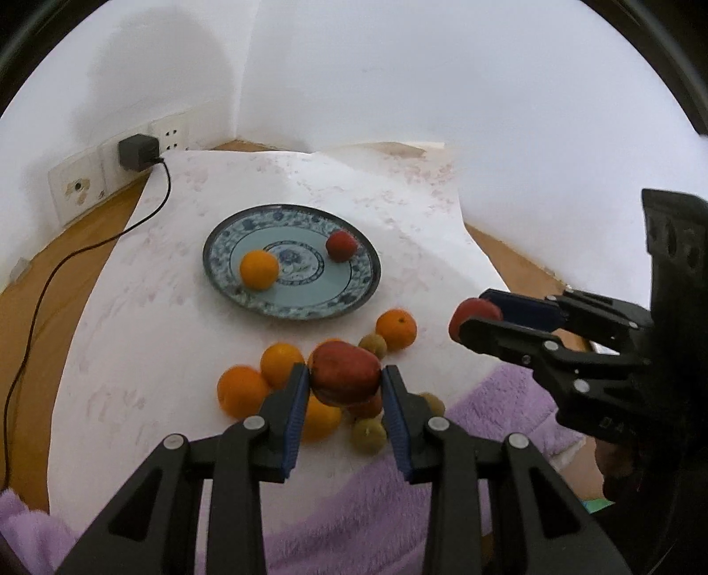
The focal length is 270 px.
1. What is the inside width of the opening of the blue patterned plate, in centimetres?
16cm
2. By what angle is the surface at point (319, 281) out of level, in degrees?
2 deg
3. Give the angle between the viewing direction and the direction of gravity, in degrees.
47 deg
